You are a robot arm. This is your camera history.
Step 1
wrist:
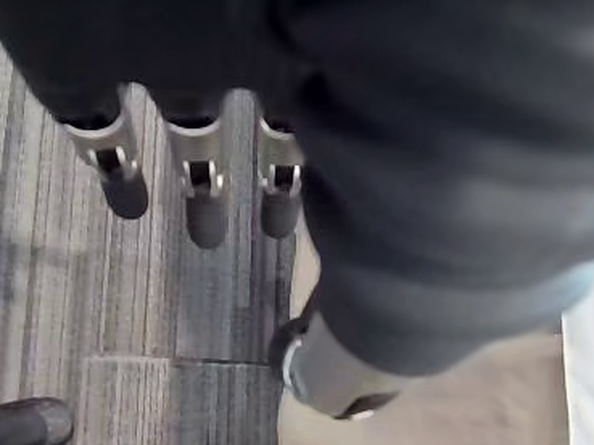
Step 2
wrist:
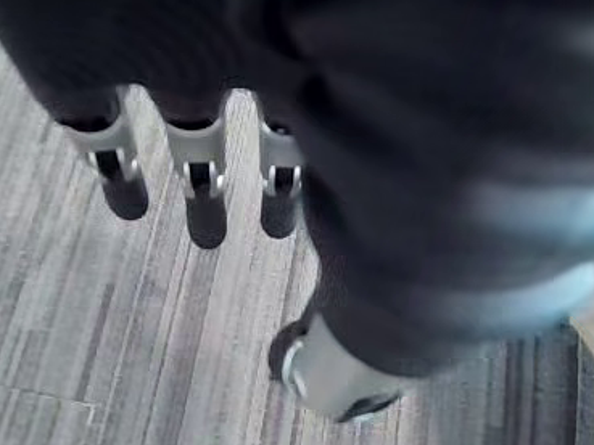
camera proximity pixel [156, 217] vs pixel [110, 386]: Pixel [110, 386]
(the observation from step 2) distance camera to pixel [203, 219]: 6.9 in
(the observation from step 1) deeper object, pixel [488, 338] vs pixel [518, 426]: Pixel [518, 426]
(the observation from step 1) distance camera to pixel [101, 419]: 19.4 in
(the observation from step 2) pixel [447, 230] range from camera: 2.2 in
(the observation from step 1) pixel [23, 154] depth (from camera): 21.1 in
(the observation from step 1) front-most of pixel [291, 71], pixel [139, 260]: Pixel [291, 71]
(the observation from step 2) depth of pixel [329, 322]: 3.1 in
